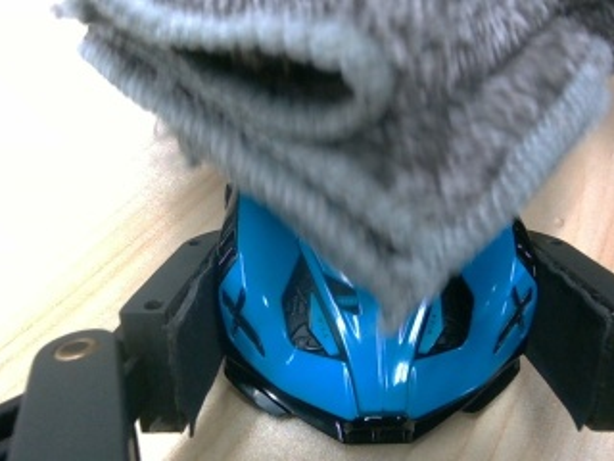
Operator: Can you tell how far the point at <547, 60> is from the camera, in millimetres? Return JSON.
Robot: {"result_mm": 77}
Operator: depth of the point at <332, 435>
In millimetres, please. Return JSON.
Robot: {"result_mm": 75}
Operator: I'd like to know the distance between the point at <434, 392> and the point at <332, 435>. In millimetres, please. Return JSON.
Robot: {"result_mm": 20}
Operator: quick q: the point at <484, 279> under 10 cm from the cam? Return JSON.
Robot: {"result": true}
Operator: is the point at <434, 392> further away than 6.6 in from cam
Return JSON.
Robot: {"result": false}
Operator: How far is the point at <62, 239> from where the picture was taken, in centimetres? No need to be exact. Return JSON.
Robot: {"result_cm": 12}
